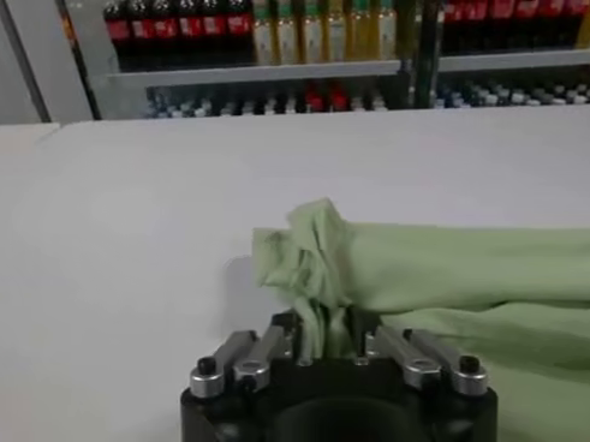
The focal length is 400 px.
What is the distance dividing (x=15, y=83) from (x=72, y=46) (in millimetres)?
1077

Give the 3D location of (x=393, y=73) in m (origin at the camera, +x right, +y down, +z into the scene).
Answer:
(0.307, -0.456, 1.229)

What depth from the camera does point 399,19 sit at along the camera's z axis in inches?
45.94

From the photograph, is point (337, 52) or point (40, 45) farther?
point (40, 45)

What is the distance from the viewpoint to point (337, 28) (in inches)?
46.56

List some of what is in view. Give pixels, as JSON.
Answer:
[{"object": "shirt", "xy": [493, 270]}]

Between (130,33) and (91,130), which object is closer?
(91,130)

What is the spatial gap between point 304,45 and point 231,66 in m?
0.23

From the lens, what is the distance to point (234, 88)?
1.49m

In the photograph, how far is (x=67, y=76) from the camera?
190.2 centimetres

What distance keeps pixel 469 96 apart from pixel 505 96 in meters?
0.12

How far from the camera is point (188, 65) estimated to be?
124.1 cm

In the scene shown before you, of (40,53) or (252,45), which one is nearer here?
(252,45)

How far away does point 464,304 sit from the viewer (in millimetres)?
287

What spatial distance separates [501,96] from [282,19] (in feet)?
2.47

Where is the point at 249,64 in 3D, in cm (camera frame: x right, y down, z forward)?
(-14.0, -48.3, 123.2)

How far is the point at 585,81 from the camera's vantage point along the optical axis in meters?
1.37

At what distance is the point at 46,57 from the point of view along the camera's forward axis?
186.1 cm
